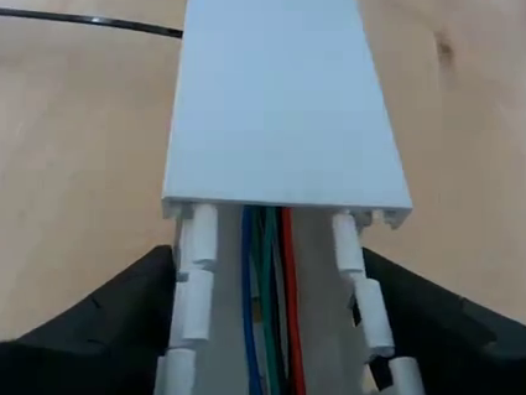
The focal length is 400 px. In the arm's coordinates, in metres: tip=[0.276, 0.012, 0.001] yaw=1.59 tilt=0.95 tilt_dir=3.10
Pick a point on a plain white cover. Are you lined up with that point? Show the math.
Plain white cover: pixel (282, 140)
Spot straight below the gripper: (264, 267)
Error right in the picture ≈ 0.001 m
Error up in the picture ≈ 0.020 m
Picture right, in the arm's axes = (cos(yaw), sin(yaw)) = (cos(1.59), sin(1.59)) = (-0.019, 1.000)
Picture up, in the arm's axes = (-sin(yaw), cos(yaw)) = (-1.000, -0.019)
Move = error right × picture right + error up × picture up = 0.001 × (-0.019, 1.000) + 0.020 × (-1.000, -0.019) = (-0.020, 0.001) m
New position = tip + move = (0.276, 0.012) + (-0.020, 0.001) = (0.256, 0.013) m
Distance to move = √((-0.020)² + 0.001²) = 0.02002 m
Lined up (within 0.02 m)? 0.02002 ≥ 0.02, so no
